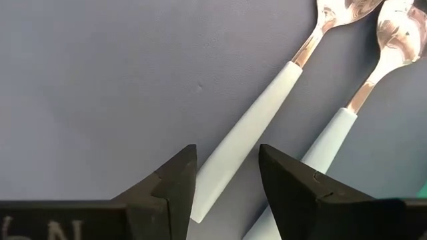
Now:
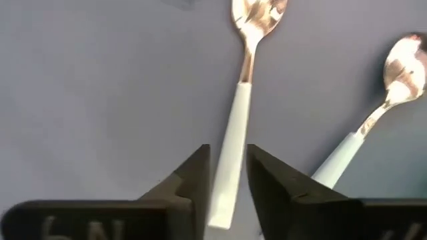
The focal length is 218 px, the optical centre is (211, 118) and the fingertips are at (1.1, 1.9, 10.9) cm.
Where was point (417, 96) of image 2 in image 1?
[415, 60]
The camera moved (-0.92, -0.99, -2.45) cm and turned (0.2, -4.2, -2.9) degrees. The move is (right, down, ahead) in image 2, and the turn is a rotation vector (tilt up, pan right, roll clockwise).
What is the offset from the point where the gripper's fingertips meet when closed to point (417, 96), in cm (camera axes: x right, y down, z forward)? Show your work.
In image 1: (415, 60)
Lens distortion: small
With the camera's turn undone = (415, 60) rotated by (-0.2, 4.2, 2.9) degrees = (450, 68)
Parallax in x = 450 - 417 = 33 px
Pixels from centre = 450 - 211 = 239 px
Depth = (focal length * move right - pixels from centre * move ahead) / parallax = (218 * (-0.92) - 239 * (-2.45)) / 33 = (-200.56 - (-585.55)) / 33 = 384.99 / 33 = 11.7 cm
Right of the camera = (x - centre x) * depth / focal length = (417 - 211) * 11.7 / 218 = 11.1 cm
Down from the camera = (y - centre y) * depth / focal length = (96 - 118) * 11.7 / 218 = -1.2 cm
Offset = (right, down, depth) - fingertips = (11.1, -1.2, 11.7) - (1.1, 1.9, 10.9) = (10.0, -3.1, 0.8) cm
Would closing now pinch that exact spot? no
